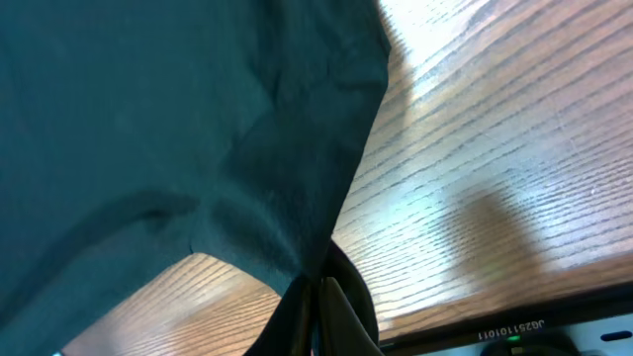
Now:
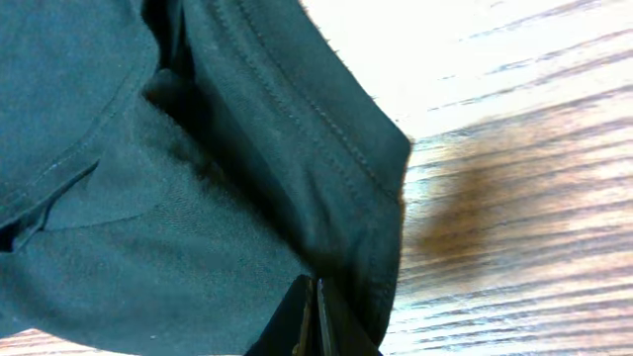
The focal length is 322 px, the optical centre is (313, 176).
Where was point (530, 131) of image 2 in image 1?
out of view
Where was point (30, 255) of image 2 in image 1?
[104, 60]
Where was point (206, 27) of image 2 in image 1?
out of view
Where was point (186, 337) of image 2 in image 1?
[207, 64]
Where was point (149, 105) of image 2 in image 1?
out of view
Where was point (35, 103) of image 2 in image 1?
out of view
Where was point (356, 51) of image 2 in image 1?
out of view
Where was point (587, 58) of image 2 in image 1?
out of view
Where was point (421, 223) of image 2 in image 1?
out of view
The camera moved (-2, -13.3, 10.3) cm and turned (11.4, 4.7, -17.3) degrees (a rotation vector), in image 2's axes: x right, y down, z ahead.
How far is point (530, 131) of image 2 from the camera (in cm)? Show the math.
Match in image 1: out of view, so can't triangulate
Estimated depth ≈ 9.8 cm
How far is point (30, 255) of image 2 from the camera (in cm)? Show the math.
Match in image 1: (104, 60)
Lens distortion: small
Without the rotation = (104, 60) rotated by (-11.4, -4.7, 17.3) degrees = (116, 65)
Parallax in y = 65 − 255 = -190 px
Pixels from centre = 65 − 176 = -111 px
Depth = (focal length × move down − pixels from centre × move ahead) ÷ parallax = (322 × (-13.3) − (-111) × 10.3) ÷ (-190) = (-4282.6 − (-1143.3)) ÷ (-190) = -3139.3 ÷ (-190) = 16.5 cm
